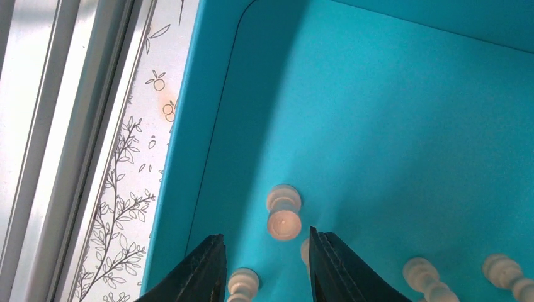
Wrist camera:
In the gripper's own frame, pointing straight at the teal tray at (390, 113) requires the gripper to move up.
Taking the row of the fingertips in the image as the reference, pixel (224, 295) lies below it.
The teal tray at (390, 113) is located 84 mm from the end effector's fingertips.
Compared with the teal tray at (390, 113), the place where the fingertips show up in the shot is lower.
